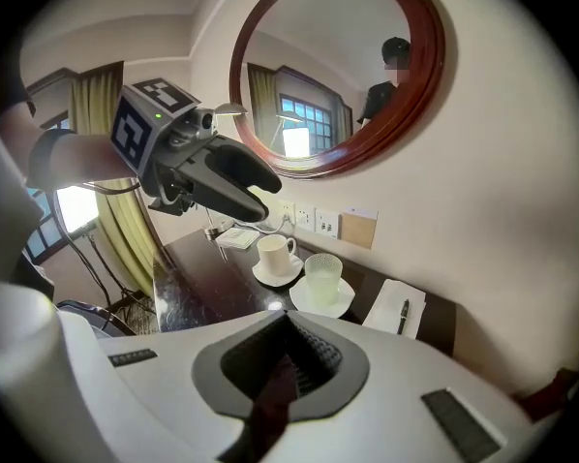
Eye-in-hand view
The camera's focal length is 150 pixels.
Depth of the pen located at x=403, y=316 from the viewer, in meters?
0.246 m

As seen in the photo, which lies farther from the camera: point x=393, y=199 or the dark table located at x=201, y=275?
the dark table located at x=201, y=275

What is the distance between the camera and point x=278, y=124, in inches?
17.3 in

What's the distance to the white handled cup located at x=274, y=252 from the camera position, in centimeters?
36.6 cm

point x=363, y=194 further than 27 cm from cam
yep

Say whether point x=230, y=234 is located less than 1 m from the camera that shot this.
yep

